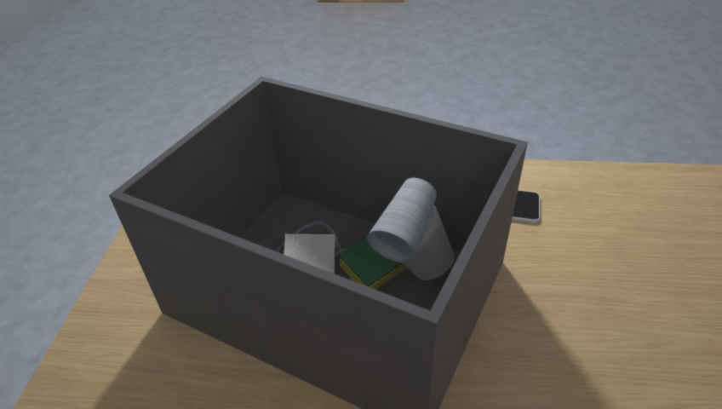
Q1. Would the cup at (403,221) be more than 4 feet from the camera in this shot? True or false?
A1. False.

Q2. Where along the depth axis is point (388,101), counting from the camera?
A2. 9.1 feet.

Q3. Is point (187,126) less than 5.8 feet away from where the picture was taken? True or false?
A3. False.

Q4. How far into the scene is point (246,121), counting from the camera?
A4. 2.6 feet.

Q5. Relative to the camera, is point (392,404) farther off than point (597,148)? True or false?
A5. False.

